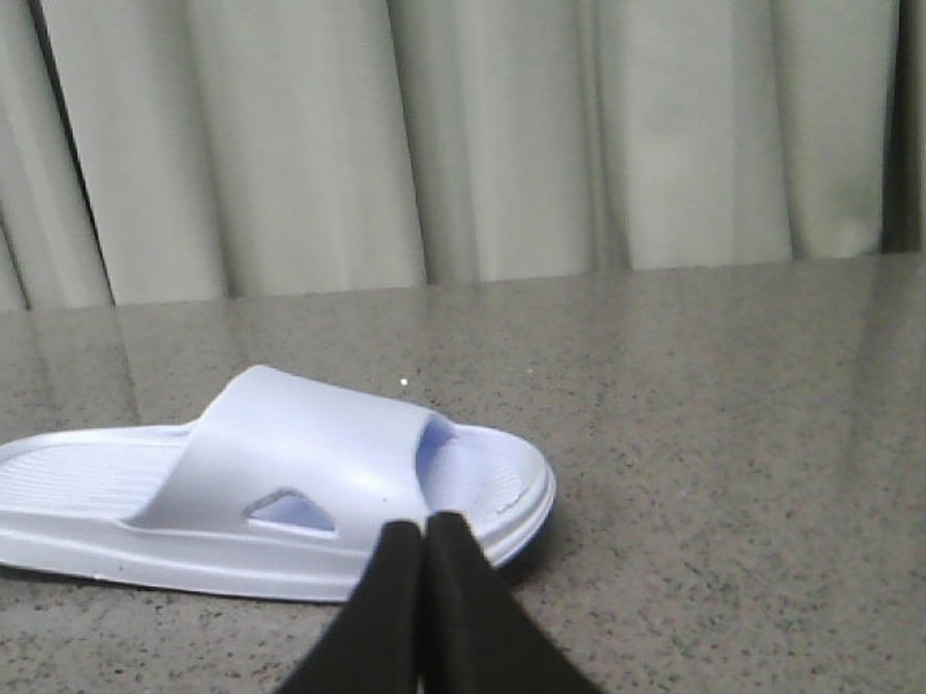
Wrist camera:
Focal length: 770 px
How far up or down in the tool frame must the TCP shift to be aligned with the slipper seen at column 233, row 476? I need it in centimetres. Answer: Down by 5.6 centimeters
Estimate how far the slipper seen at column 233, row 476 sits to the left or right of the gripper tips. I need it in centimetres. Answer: Left by 6.4 centimeters
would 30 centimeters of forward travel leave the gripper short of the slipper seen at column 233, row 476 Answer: No
